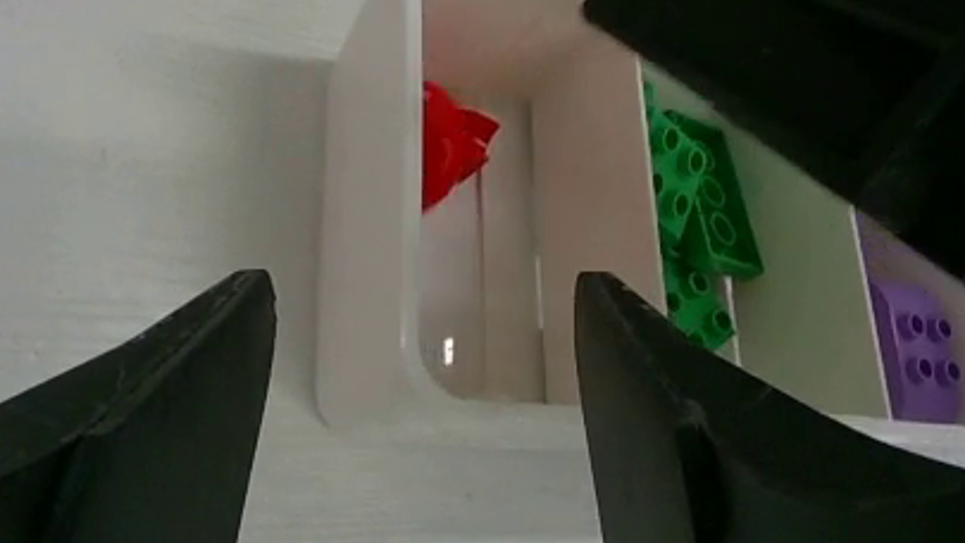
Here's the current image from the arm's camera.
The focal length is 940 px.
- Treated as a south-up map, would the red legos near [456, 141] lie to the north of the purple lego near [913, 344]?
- no
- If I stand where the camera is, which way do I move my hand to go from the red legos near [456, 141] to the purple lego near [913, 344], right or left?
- right
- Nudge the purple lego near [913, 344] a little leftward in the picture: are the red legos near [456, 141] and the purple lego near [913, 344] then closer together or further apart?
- closer together
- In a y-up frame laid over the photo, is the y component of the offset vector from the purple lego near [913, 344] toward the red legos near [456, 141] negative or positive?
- positive
